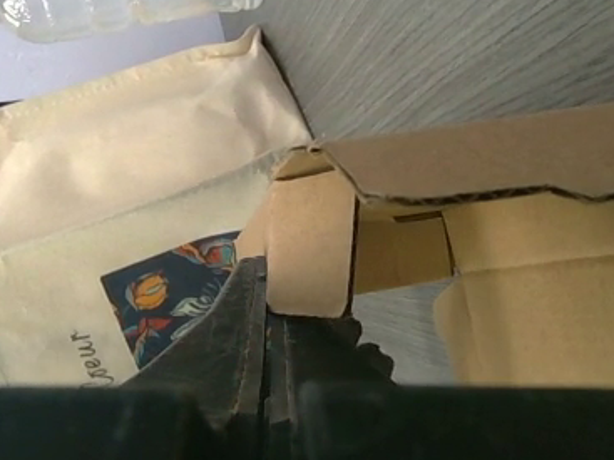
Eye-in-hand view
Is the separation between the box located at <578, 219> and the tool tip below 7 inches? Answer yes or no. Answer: yes
